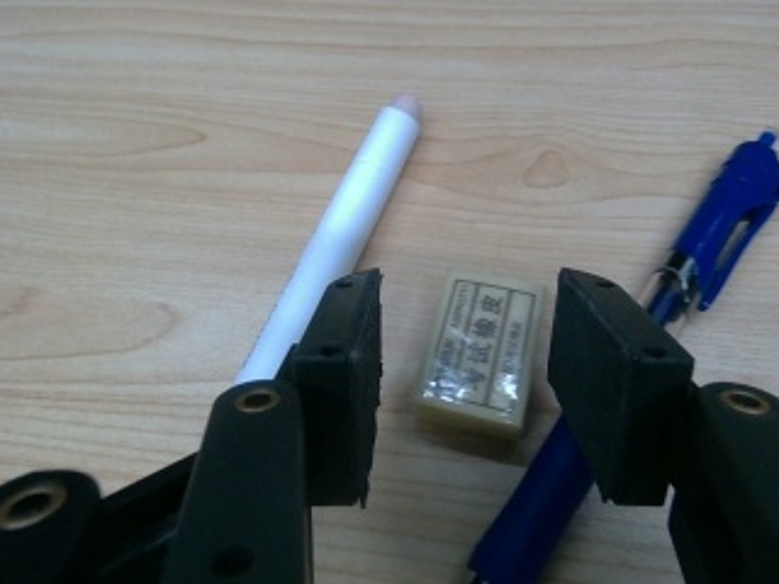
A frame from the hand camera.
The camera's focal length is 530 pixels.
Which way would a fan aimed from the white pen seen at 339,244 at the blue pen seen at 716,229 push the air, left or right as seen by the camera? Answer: Right.
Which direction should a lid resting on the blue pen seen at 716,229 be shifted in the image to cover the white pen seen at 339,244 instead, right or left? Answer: Left.
